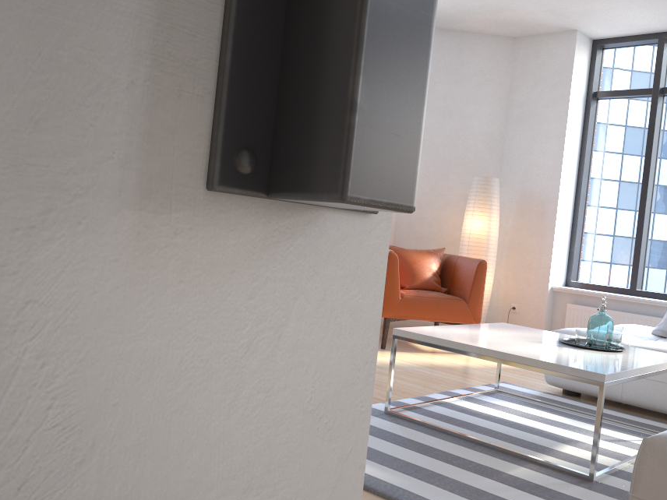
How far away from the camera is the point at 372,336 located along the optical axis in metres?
0.41

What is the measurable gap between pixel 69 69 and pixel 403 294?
17.5 feet

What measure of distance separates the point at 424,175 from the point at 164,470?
6628mm

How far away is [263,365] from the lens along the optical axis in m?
0.35

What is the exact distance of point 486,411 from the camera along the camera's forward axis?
3.73 meters

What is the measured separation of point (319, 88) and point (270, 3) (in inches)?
2.0

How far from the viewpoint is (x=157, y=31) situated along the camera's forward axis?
0.96 feet

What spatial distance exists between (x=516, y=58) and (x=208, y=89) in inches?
274

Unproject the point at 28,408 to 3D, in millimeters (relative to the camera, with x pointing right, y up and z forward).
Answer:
(-118, -61, 270)

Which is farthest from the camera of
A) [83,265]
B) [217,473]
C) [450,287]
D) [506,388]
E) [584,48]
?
[584,48]

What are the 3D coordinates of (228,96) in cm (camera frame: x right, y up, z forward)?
(-5, 7, 32)

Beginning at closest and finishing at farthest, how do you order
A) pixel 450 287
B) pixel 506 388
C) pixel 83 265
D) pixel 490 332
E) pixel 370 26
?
pixel 83 265 → pixel 370 26 → pixel 490 332 → pixel 506 388 → pixel 450 287

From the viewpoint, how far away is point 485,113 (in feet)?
22.4

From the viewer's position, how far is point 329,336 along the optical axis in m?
0.39

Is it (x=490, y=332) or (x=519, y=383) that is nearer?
(x=490, y=332)

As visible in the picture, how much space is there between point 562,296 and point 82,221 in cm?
661

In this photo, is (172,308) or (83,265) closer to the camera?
(83,265)

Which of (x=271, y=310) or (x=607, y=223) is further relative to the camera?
(x=607, y=223)

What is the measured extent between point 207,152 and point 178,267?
0.18 feet

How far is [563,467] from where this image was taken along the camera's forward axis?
2818 mm

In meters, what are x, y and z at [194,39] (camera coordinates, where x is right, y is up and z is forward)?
(-0.06, 0.09, 0.31)

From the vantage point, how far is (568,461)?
297 cm

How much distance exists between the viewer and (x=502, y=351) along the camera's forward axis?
3049 millimetres
